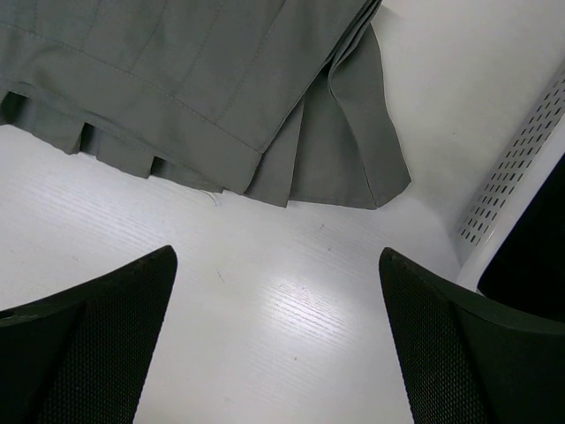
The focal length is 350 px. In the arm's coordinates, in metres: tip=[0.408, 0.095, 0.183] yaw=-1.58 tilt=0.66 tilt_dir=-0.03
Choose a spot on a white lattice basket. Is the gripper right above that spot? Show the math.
White lattice basket: pixel (497, 194)
Spot straight below the gripper: (281, 195)
Offset right in the picture ≈ 0.161 m
Offset up in the picture ≈ 0.007 m
Picture right, in the arm's axes = (cos(yaw), sin(yaw)) = (cos(-1.58), sin(-1.58)) = (-0.009, -1.000)
Picture up, in the arm's axes = (-sin(yaw), cos(yaw)) = (1.000, -0.009)
Move = offset right × picture right + offset up × picture up = 0.161 × (-0.009, -1.000) + 0.007 × (1.000, -0.009) = (0.006, -0.161) m
Target = tip + move = (0.408, 0.095) + (0.006, -0.161) = (0.414, -0.066) m
Distance to move = √(0.006² + (-0.161)²) = 0.161 m
Lined up (within 0.02 m)? 0.161 ≥ 0.02, so no
